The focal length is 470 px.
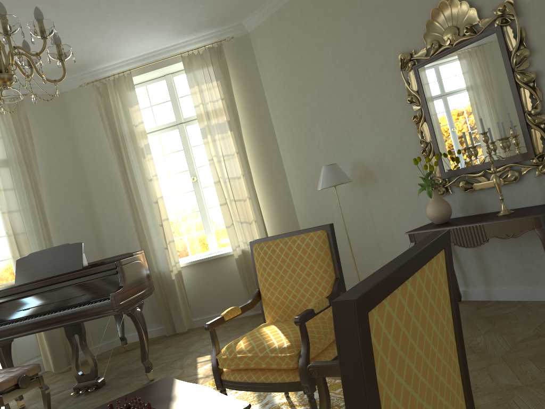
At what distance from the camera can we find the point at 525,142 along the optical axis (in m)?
3.61

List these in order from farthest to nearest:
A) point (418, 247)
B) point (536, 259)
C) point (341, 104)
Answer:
point (341, 104), point (536, 259), point (418, 247)

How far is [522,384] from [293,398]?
1383 millimetres

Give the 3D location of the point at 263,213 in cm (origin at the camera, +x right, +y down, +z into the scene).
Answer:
(-11, 12, 605)

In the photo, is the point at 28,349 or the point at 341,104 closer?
the point at 341,104

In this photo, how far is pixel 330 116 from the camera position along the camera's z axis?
5199 mm

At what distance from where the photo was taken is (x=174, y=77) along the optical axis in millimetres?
6481

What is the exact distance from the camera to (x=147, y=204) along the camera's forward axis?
6.08 m

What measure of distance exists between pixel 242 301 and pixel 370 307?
5.40 m

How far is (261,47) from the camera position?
5880mm

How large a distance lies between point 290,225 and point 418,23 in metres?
2.82

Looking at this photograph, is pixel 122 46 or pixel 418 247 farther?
pixel 122 46

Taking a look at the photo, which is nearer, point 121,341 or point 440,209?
point 440,209

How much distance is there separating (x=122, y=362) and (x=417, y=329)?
16.4 feet

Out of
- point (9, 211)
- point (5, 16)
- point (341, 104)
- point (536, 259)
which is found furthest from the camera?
point (9, 211)

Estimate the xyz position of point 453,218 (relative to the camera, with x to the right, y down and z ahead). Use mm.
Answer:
(1638, 123, 4278)

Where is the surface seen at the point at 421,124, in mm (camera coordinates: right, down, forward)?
(1356, -728, 4287)

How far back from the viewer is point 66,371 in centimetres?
562

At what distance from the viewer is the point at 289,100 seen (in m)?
5.67

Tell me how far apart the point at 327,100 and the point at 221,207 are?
74.0 inches

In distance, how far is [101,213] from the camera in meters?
6.35

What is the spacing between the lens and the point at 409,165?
14.9ft

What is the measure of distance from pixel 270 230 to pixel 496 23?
3450 mm
